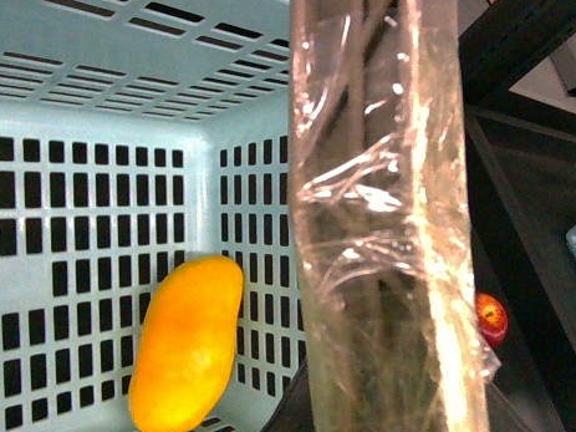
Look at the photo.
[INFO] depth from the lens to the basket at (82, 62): 0.239m
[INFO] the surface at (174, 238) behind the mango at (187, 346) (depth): 0.055m
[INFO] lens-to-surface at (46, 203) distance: 0.315m
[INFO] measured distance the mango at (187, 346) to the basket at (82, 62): 0.169m
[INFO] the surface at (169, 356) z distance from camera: 0.303m
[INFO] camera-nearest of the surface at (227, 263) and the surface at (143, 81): The surface at (143, 81)
